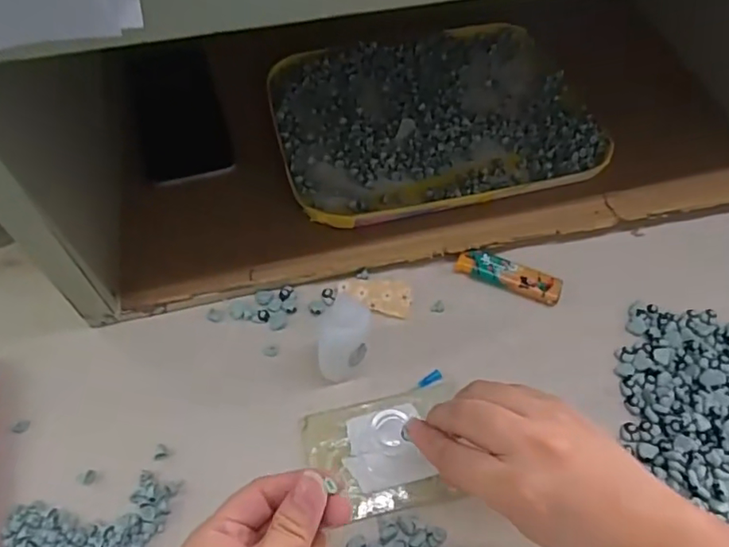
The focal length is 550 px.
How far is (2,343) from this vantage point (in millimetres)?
384

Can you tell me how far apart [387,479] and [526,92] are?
0.369 metres

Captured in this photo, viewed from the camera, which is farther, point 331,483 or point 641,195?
point 641,195

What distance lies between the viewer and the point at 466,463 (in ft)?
0.881

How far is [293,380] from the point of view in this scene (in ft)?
1.253

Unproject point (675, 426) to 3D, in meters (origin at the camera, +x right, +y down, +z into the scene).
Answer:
(0.202, 0.099, 0.359)

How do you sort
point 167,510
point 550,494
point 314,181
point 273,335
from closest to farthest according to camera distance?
point 550,494 → point 167,510 → point 273,335 → point 314,181

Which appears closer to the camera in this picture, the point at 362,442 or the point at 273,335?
the point at 362,442

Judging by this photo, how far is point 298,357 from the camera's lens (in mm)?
388

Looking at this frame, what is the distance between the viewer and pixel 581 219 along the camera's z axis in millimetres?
443

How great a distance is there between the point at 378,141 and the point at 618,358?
253 mm

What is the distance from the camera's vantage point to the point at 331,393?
37.4 cm

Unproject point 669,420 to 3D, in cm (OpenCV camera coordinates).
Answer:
(20.0, 9.7, 36.2)

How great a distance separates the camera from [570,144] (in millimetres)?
471

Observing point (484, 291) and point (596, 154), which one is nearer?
point (484, 291)

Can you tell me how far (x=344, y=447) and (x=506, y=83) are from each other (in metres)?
0.366

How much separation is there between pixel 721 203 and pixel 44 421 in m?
0.536

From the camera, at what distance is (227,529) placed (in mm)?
258

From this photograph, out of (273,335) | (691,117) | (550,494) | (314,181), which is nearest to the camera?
(550,494)

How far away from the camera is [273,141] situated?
46.6cm

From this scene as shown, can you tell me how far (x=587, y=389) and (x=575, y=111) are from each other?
0.256m

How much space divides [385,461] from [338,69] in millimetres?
357

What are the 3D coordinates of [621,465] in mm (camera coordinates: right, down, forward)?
(122, 91, 263)
